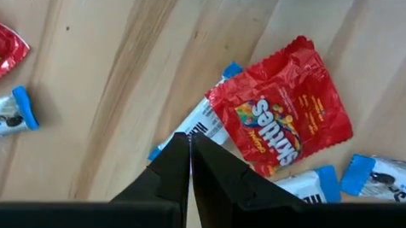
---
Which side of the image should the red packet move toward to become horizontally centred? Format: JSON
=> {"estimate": "left"}
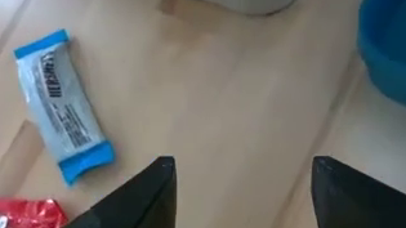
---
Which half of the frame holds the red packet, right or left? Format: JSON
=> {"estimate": "left"}
